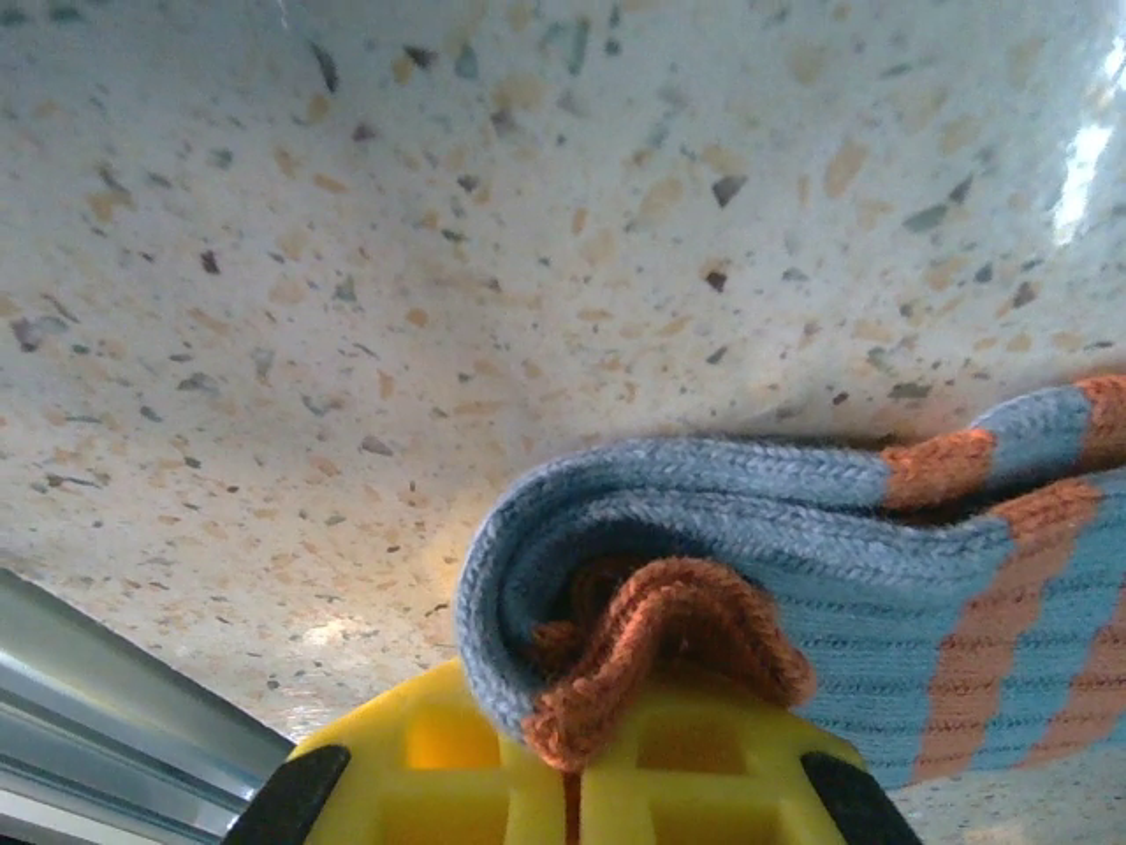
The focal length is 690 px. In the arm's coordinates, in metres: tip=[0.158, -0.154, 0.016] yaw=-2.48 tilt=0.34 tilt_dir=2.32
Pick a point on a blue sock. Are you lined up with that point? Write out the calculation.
Blue sock: pixel (847, 562)
Where the gripper would land: (570, 605)
Gap right in the image ≈ 0.029 m
Gap up in the image ≈ 0.028 m
Image right, in the arm's axes = (cos(yaw), sin(yaw)) = (cos(-2.48), sin(-2.48)) = (-0.789, -0.614)
Image up, in the arm's axes = (-sin(yaw), cos(yaw)) = (0.614, -0.789)
Move = gap right × image right + gap up × image up = 0.029 × (-0.789, -0.614) + 0.028 × (0.614, -0.789) = (-0.006, -0.040) m
New position = tip + move = (0.158, -0.154) + (-0.006, -0.040) = (0.152, -0.194) m
Distance to move = √((-0.006)² + (-0.040)²) = 0.040 m
Lined up (within 0.02 m)? 0.040 ≥ 0.02, so no
